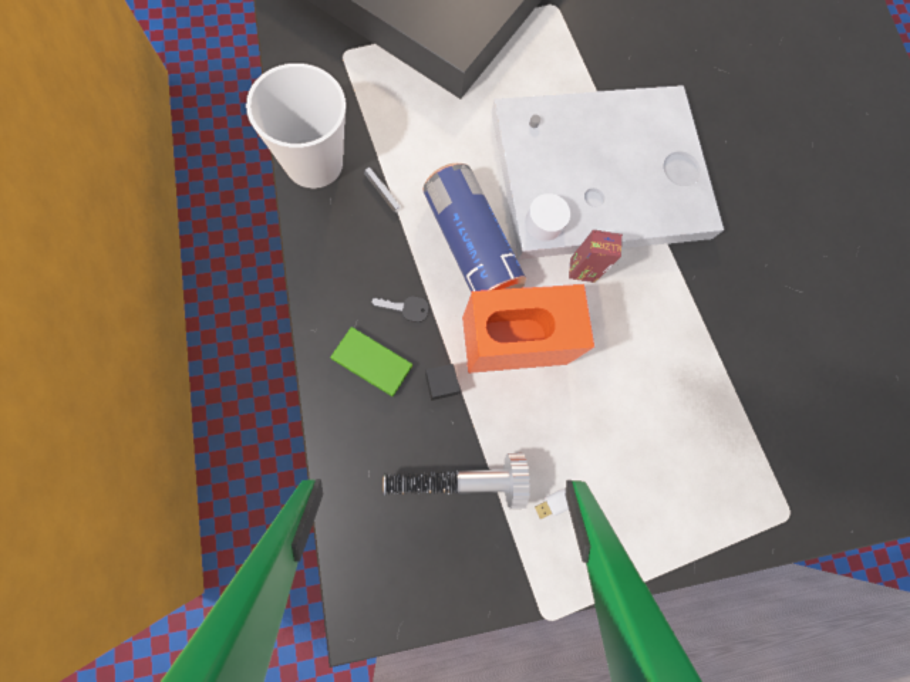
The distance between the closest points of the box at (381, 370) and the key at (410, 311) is 3.2 centimetres.
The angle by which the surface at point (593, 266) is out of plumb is 0°.
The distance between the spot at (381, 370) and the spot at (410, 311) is 6.5 centimetres.
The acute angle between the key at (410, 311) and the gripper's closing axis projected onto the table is 10°.
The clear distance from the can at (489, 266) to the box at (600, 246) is 5.2 centimetres.
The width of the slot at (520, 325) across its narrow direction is 2.8 centimetres.
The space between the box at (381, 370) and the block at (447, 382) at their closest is 1.4 centimetres.
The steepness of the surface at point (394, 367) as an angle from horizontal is 0°.
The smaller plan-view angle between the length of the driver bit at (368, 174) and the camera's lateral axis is 53°.
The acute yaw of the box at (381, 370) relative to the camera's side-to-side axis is 31°.
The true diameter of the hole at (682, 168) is 4.1 centimetres.
